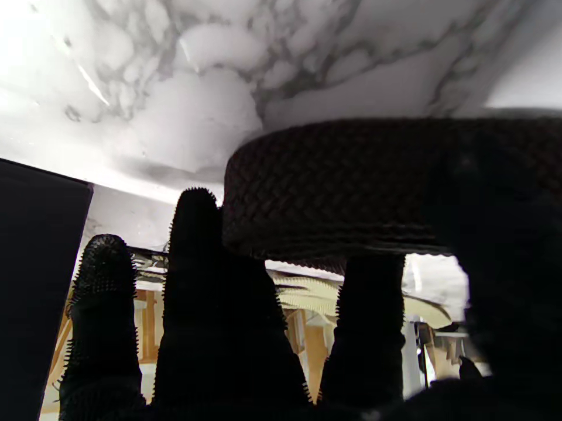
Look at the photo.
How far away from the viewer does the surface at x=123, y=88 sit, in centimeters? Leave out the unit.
9.1
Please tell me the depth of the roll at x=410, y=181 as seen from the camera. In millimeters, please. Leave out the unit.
86
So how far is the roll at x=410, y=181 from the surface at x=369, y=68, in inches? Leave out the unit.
1.2
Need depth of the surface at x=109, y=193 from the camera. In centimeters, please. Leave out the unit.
15.9
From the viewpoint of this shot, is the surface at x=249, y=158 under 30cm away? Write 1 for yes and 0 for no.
1
